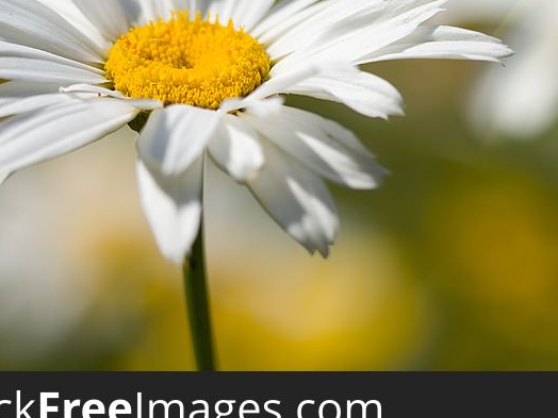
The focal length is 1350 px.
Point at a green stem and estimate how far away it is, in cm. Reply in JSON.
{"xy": [199, 305], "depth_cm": 13.1}
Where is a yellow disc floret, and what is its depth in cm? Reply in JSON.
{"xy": [187, 61], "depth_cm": 14.3}
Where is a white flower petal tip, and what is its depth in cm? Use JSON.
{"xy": [30, 140], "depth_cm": 12.5}
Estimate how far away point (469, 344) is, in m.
0.229
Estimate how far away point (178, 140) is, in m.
0.123
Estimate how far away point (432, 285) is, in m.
0.243
